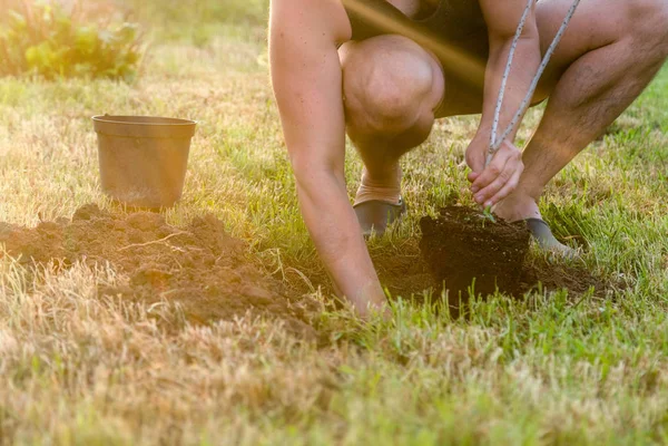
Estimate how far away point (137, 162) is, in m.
3.216
